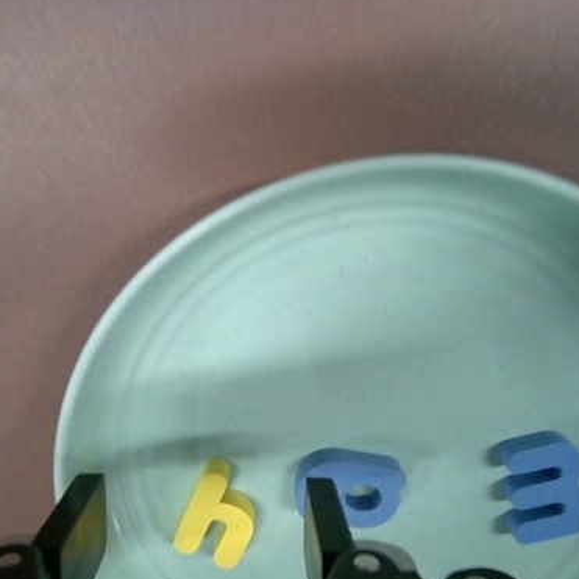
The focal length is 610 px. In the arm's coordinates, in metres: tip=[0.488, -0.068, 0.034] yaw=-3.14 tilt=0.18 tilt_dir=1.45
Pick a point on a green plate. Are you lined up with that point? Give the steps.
Green plate: pixel (409, 275)
Spot straight below the gripper: (212, 458)
Error right in the image: about 0.060 m
Error up in the image: about 0.061 m
Image right, in the arm's axes = (cos(yaw), sin(yaw)) = (cos(-3.14), sin(-3.14)) = (-1.000, -0.002)
Image up, in the arm's axes = (-sin(yaw), cos(yaw)) = (0.002, -1.000)
Move = error right * image right + error up * image up = 0.060 * (-1.000, -0.002) + 0.061 * (0.002, -1.000) = (-0.060, -0.061) m
Target = tip + move = (0.488, -0.068) + (-0.060, -0.061) = (0.428, -0.129) m
Distance to move = sqrt((-0.060)^2 + (-0.061)^2) = 0.086 m
Lined up (within 0.02 m)? 0.086 >= 0.02, so no
